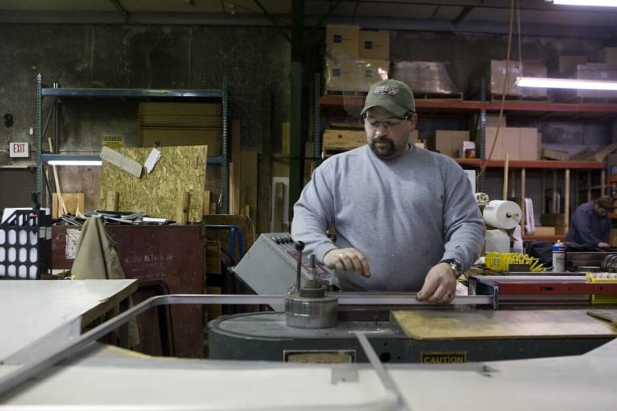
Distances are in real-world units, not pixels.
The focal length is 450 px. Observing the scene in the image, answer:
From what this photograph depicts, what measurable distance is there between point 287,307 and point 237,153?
4547 millimetres

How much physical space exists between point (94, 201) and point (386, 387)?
18.7 feet

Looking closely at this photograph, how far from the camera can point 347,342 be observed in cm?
102

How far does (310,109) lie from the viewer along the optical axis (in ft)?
18.4

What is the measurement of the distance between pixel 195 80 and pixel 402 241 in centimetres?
472

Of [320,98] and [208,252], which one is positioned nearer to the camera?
[208,252]

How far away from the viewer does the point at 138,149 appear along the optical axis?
434 cm

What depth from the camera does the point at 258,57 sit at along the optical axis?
18.8 ft

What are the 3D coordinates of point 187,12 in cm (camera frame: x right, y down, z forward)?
(-149, -237, 562)

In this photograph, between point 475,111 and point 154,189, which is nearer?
point 154,189

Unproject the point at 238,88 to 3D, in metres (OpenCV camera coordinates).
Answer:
(-0.88, -1.47, 5.71)

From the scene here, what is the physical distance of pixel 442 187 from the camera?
1740mm

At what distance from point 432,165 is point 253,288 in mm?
919

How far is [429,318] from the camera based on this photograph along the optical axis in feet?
3.90

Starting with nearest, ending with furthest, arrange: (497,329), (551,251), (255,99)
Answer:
1. (497,329)
2. (551,251)
3. (255,99)

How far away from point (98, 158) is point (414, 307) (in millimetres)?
4457

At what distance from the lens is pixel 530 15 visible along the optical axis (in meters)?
5.67

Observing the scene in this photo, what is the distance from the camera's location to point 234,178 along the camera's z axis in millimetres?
5477

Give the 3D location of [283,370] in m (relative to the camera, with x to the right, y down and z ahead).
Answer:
(-0.04, 0.28, 0.76)

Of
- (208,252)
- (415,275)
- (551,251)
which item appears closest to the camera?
(415,275)

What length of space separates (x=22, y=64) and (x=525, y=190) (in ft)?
21.2

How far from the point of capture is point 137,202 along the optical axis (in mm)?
4312
